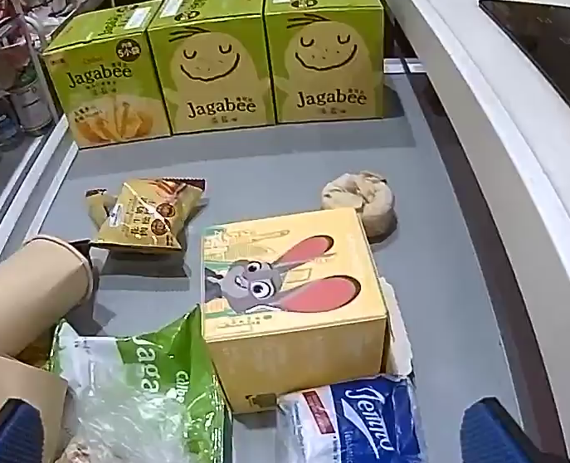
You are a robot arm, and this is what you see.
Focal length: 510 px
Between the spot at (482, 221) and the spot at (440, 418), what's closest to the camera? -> The spot at (440, 418).
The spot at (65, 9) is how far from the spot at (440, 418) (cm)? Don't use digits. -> One hundred fourteen centimetres.
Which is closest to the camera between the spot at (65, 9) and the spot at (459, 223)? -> The spot at (459, 223).
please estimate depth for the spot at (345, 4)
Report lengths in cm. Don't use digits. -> Forty-one centimetres.
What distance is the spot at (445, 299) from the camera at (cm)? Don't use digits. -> Thirty-two centimetres.
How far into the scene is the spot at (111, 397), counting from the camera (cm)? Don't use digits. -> Twenty-three centimetres.
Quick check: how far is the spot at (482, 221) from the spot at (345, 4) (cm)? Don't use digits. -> Twenty-one centimetres.
